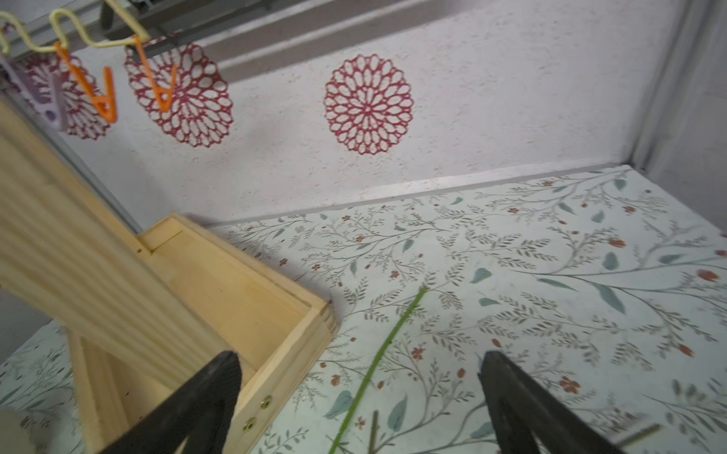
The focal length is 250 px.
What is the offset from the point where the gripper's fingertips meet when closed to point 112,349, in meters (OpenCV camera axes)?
(-0.173, 0.031, 0.081)

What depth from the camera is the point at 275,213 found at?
25.95 inches

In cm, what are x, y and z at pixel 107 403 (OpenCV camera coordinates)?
(-30.8, 20.6, 30.8)

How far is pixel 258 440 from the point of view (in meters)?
0.265

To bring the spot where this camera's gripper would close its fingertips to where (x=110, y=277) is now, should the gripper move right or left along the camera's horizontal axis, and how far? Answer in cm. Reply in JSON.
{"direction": "left", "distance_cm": 16.0}

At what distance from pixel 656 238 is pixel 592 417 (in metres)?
0.245

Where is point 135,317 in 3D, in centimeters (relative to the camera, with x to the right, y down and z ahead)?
(-15.8, 6.2, 17.8)

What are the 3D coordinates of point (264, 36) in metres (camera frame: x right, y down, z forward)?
(-0.167, -0.301, 0.441)

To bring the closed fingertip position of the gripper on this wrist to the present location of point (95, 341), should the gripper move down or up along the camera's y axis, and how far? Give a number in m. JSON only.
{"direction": "down", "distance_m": 0.023}

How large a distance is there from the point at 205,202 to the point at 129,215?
26.5 cm

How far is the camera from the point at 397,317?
327mm

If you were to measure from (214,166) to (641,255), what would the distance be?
29.97 inches

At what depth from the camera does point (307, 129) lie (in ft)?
1.731

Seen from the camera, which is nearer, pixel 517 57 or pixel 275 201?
pixel 517 57

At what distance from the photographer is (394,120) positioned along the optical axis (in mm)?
496

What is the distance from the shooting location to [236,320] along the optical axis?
0.388 metres

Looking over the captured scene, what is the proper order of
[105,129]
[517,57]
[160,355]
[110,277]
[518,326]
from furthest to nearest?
[105,129]
[517,57]
[518,326]
[160,355]
[110,277]

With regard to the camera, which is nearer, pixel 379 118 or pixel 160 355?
pixel 160 355

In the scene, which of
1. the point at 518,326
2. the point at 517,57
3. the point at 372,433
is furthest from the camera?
the point at 517,57

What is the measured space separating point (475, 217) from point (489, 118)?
18.2cm

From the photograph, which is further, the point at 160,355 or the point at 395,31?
the point at 395,31

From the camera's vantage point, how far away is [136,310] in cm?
17.7

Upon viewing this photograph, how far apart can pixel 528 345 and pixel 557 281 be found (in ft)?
0.312

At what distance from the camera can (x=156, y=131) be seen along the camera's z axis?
563mm

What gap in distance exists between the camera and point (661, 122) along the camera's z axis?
1.360 feet

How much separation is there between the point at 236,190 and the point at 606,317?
0.695 m

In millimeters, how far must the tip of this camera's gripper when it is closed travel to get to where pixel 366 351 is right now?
229
